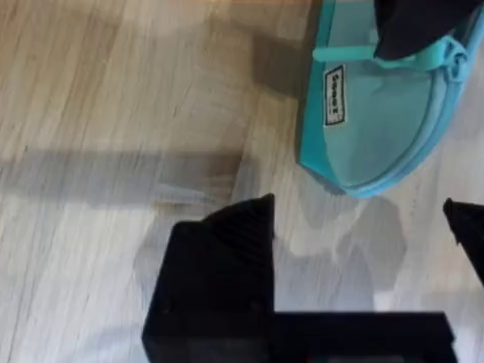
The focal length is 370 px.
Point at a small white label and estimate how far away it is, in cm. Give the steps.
Pixel: (335, 75)
Edges: (334, 68), (334, 124)
Apparent size = 124 - 68 = 56 px
Actual size ≈ 3.4 cm
Distance from the camera = focal length · actual size / apparent size = 370 · 3.4 / 56 = 22.5 cm
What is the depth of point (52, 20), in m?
0.207
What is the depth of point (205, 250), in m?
0.125
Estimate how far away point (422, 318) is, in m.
0.097
